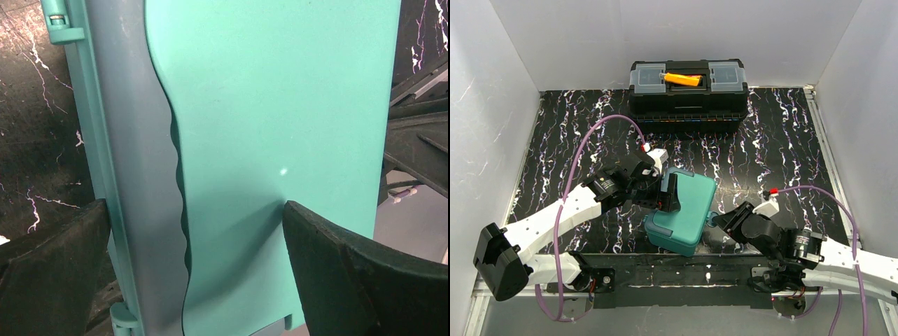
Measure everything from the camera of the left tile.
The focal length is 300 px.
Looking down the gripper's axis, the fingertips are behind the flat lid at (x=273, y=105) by 20 millimeters.
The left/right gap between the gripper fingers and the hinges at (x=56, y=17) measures 46 millimeters left.
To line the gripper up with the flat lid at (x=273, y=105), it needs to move 33 millimeters right.
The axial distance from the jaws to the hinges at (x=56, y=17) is 22 millimeters.
